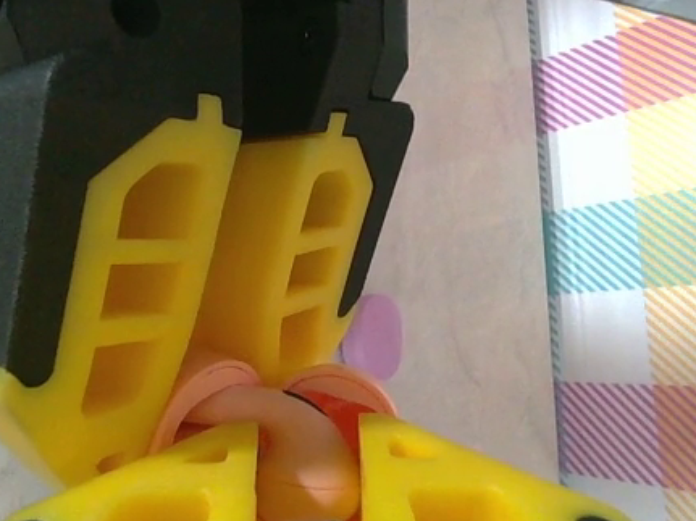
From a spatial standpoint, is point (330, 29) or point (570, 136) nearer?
point (330, 29)

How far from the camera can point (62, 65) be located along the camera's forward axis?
0.058 m

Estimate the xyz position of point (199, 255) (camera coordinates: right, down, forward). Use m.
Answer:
(-0.019, -0.001, 0.081)

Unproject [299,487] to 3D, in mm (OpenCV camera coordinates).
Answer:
(-7, 30, 86)

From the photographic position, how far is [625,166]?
2.095 ft

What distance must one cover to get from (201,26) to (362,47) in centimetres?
2.8

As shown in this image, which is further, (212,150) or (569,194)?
(569,194)

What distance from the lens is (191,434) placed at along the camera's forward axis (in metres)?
0.092

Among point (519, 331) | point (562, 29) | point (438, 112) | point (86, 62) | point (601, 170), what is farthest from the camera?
point (562, 29)

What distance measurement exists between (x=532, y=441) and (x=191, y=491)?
22.83 inches

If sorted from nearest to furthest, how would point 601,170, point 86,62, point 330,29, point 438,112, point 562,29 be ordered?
1. point 86,62
2. point 330,29
3. point 438,112
4. point 601,170
5. point 562,29

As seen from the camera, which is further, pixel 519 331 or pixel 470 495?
pixel 519 331

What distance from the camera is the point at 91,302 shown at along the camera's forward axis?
2.79 inches

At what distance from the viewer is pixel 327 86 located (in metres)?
0.087

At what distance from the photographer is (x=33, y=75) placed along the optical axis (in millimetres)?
59

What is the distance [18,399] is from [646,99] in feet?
2.201

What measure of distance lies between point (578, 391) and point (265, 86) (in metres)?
0.628

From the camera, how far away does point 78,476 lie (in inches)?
3.20

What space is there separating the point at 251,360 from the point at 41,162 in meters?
0.052

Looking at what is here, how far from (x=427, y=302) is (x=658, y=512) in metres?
0.288

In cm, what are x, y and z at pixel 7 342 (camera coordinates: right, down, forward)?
(-3.7, 0.9, 6.6)

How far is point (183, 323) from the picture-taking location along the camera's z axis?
0.277ft

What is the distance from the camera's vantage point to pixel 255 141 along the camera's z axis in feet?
0.308
